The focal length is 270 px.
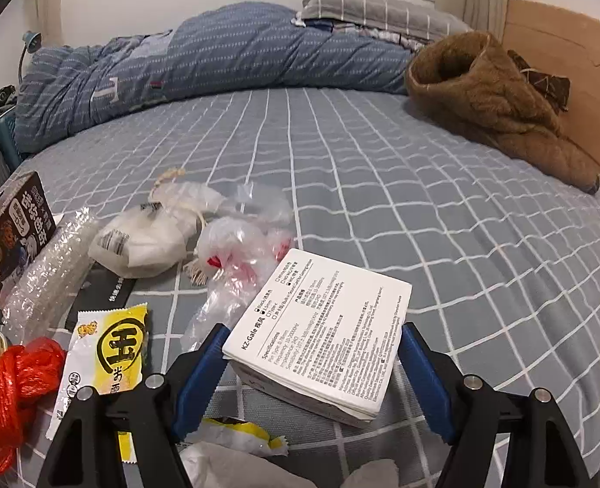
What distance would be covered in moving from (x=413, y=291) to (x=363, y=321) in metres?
0.089

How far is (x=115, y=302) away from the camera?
17.2 centimetres

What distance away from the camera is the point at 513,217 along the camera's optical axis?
0.236 m

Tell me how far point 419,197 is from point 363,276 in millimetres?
179

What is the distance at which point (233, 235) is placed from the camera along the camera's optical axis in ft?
0.473

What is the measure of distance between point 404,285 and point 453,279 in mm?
96

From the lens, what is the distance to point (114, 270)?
16.5cm

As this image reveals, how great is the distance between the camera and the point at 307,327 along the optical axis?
109 mm

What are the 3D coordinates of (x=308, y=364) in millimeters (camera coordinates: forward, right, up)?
(96, 3, -47)

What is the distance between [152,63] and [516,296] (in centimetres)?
93.3

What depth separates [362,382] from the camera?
89 mm

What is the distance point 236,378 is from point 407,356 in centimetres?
9.6

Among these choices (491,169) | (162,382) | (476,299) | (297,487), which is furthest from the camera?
(491,169)

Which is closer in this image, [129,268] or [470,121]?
[129,268]

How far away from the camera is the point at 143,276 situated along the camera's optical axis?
17.7 centimetres

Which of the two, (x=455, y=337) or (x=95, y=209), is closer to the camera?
(x=455, y=337)

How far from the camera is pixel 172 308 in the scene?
0.565 feet

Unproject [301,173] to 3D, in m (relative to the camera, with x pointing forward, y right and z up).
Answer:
(0.294, 0.001, 0.079)

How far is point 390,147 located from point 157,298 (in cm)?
35.4

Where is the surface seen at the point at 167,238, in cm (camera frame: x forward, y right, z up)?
(18.1, -9.8, 0.5)

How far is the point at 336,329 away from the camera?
4.23 inches

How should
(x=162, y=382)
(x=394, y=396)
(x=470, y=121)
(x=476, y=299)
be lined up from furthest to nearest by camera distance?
(x=470, y=121) > (x=476, y=299) > (x=394, y=396) > (x=162, y=382)

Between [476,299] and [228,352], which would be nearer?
[228,352]
